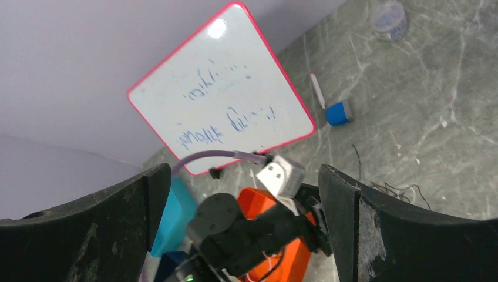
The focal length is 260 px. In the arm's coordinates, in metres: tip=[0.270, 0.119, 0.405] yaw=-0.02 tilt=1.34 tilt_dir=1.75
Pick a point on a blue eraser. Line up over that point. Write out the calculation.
Blue eraser: pixel (338, 112)
Going straight down, the gripper lands at: (396, 220)
Gap right in the picture ≈ -0.062 m
Gap up in the picture ≈ 0.218 m
Picture right, in the arm's axes = (cos(yaw), sin(yaw)) = (cos(-0.02), sin(-0.02)) = (1.000, -0.020)
Picture up, in the arm's axes = (-sin(yaw), cos(yaw)) = (0.020, 1.000)
Move = gap right × picture right + gap up × picture up = -0.062 × (1.000, -0.020) + 0.218 × (0.020, 1.000) = (-0.058, 0.219) m
New position = tip + move = (0.270, 0.119) + (-0.058, 0.219) = (0.212, 0.338) m
Length of the move = √((-0.058)² + 0.219²) = 0.227 m
Already lined up (within 0.02 m)? 0.227 ≥ 0.02, so no
